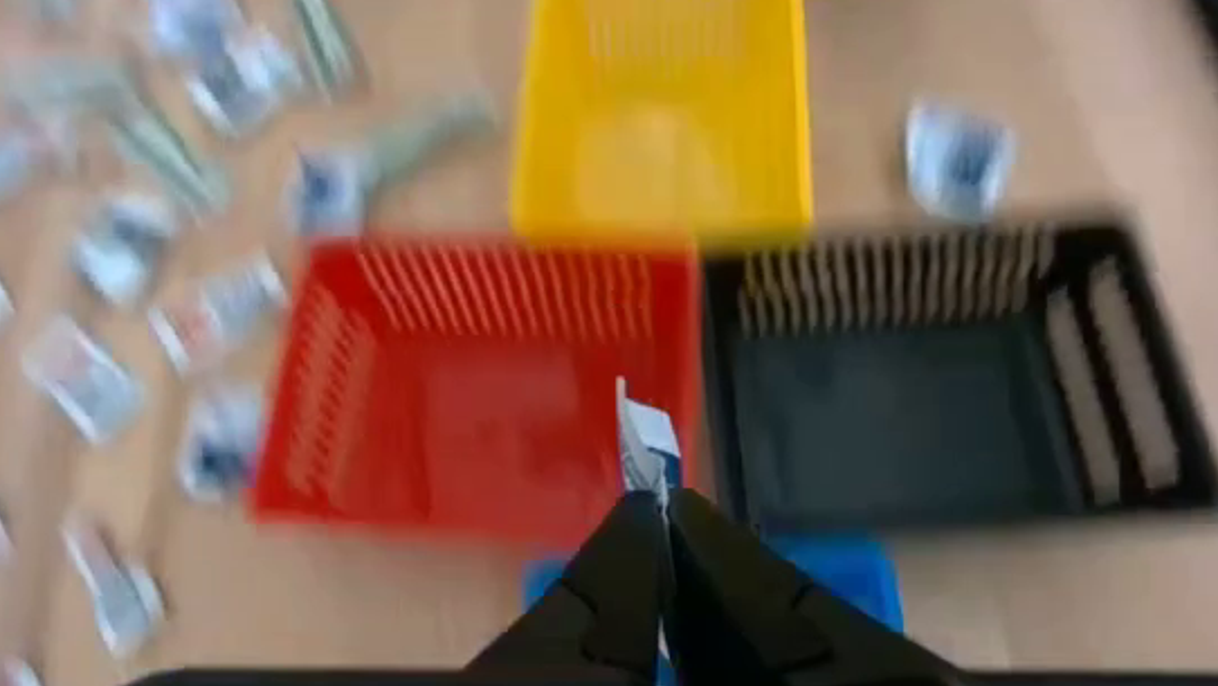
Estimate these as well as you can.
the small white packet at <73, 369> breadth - 1.2 inches
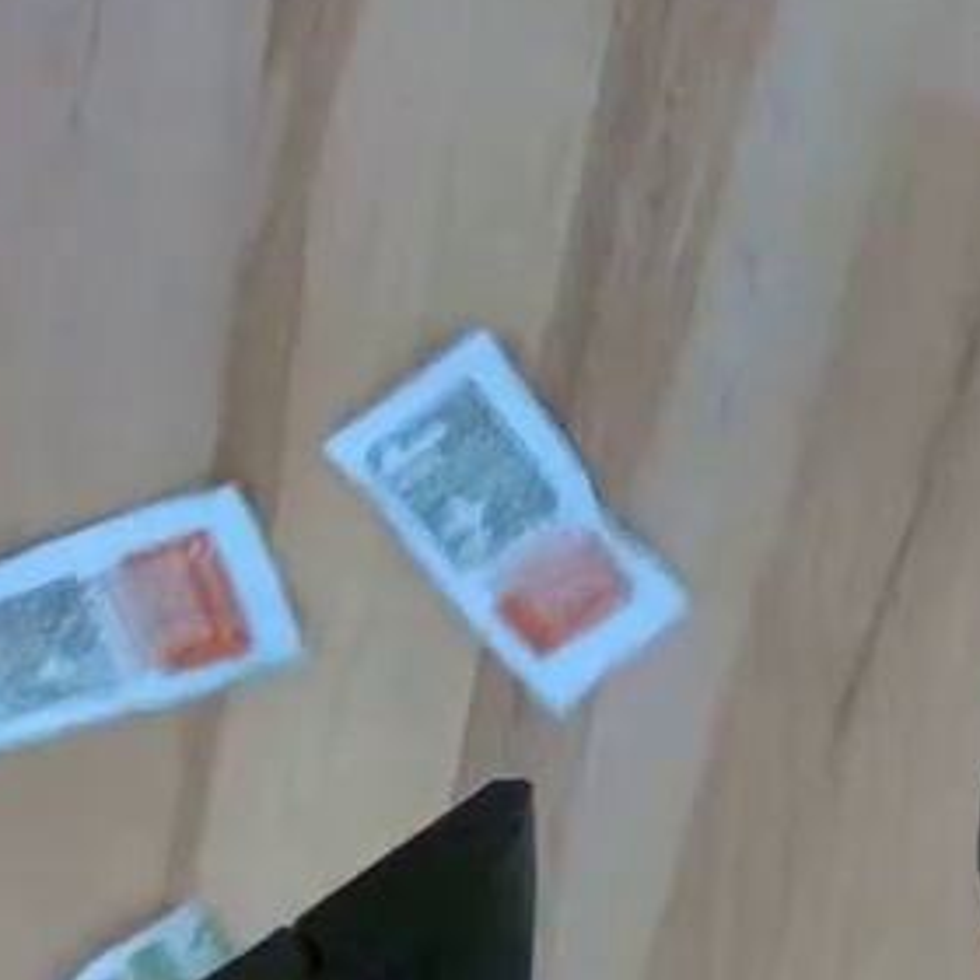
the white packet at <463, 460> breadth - 1.2 inches
